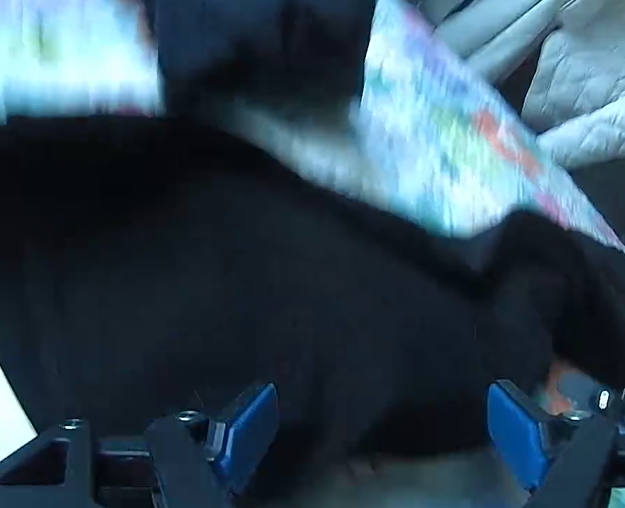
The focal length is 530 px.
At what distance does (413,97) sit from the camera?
69.2 cm

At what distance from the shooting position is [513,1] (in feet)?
3.595

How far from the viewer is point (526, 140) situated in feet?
3.120

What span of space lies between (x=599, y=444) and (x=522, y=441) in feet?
0.080

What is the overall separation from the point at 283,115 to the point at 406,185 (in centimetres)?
15.1

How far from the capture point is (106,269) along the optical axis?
25.6 cm

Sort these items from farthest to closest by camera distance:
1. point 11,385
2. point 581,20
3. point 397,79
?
point 581,20
point 397,79
point 11,385

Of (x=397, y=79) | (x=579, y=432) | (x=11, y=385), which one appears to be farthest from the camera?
(x=397, y=79)

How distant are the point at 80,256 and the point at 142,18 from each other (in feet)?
0.909

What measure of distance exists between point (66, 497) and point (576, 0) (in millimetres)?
1235

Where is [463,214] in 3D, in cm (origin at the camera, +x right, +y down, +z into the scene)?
(16.7, -4.5, 57.4)

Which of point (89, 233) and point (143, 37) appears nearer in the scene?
point (89, 233)

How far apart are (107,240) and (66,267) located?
0.027m

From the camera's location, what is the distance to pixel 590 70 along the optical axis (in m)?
1.051

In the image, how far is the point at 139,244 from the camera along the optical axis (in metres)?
0.271

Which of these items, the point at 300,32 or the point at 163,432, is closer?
the point at 163,432

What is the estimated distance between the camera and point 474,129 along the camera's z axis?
78.6 centimetres

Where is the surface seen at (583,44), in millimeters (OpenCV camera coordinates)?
(604, -490, 1036)

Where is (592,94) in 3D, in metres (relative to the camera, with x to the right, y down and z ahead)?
(0.635, -0.378, 1.069)

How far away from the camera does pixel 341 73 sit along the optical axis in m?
0.448

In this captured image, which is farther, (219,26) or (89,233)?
(219,26)

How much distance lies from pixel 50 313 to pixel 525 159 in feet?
2.690

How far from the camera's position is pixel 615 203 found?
127.0cm
